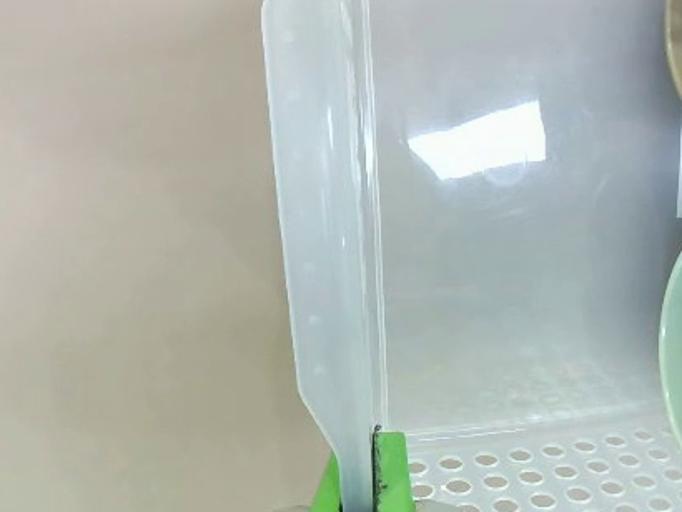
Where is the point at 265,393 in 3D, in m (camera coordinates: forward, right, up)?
(0.238, -0.031, -0.055)

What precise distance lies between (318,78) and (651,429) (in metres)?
0.179

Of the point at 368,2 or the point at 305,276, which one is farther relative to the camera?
the point at 368,2

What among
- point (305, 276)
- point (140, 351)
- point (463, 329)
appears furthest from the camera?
point (140, 351)

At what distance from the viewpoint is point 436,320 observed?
0.205m

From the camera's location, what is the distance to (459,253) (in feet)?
0.652

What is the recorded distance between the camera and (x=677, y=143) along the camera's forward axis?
188 millimetres

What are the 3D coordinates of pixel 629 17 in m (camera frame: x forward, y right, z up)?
(0.176, 0.096, 0.081)

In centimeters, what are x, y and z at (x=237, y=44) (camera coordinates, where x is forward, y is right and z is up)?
(19.6, -3.5, 7.3)

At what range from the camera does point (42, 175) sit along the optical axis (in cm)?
21.6

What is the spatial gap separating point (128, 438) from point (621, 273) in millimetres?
216

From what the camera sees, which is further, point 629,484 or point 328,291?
point 629,484

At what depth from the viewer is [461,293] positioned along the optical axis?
0.202 metres

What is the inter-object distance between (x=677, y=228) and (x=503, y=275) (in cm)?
7.1

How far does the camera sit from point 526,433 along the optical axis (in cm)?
20.8

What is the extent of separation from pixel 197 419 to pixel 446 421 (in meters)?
0.105

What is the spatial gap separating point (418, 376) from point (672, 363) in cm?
8.9

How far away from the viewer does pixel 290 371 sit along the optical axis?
23.4 centimetres

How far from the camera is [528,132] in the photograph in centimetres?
18.7

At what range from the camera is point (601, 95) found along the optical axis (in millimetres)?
181

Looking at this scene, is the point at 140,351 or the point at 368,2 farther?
the point at 140,351

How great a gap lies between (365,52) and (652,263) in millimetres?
126

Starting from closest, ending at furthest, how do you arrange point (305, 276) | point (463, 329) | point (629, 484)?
point (305, 276) < point (629, 484) < point (463, 329)
